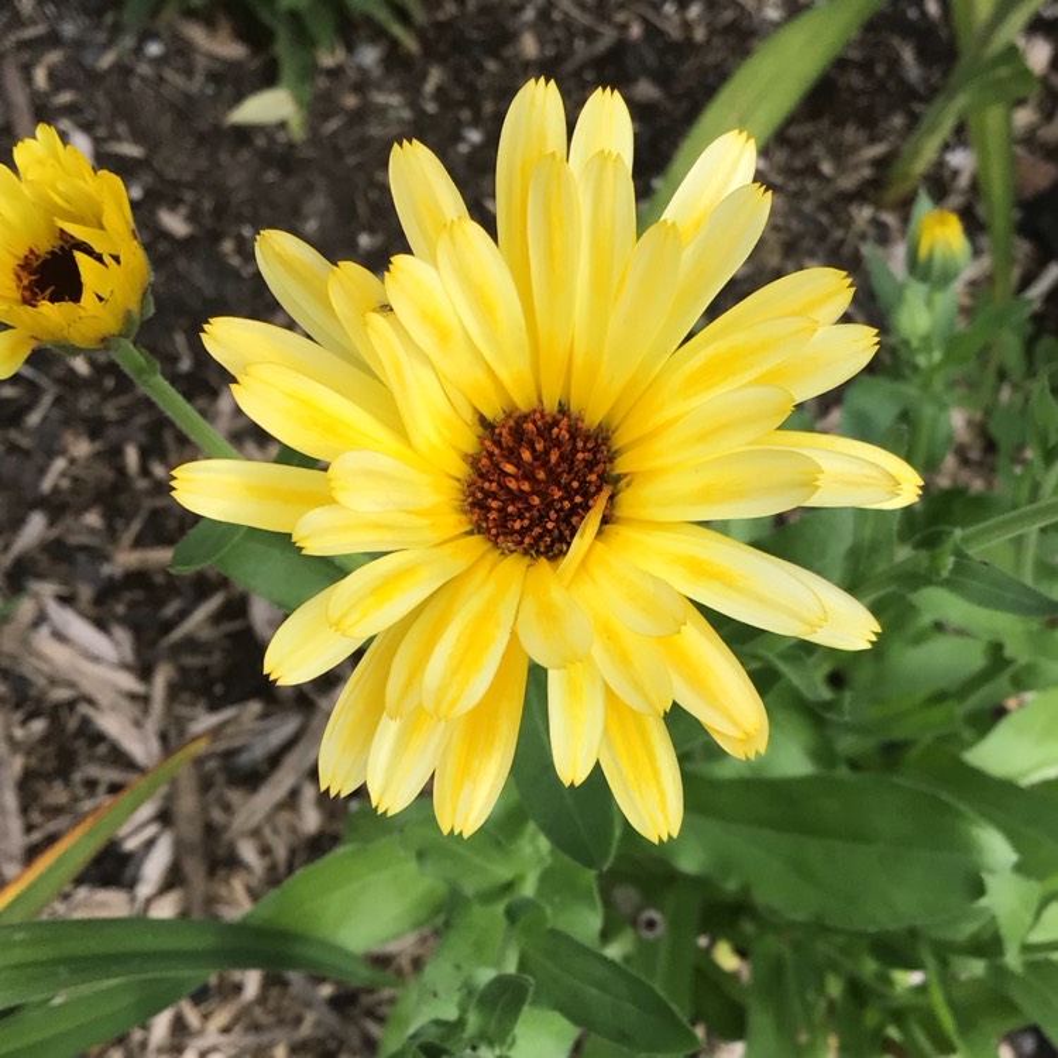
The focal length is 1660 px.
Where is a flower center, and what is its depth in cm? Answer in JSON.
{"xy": [536, 480], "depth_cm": 15.7}
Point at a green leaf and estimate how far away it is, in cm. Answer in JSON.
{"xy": [840, 848], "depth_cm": 18.4}
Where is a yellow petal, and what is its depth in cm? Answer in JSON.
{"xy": [598, 264], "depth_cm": 14.4}
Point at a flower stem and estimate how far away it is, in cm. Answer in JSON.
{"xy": [169, 398], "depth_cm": 14.8}
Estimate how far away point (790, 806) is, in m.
0.188
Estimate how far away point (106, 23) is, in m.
0.274
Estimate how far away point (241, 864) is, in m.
0.251
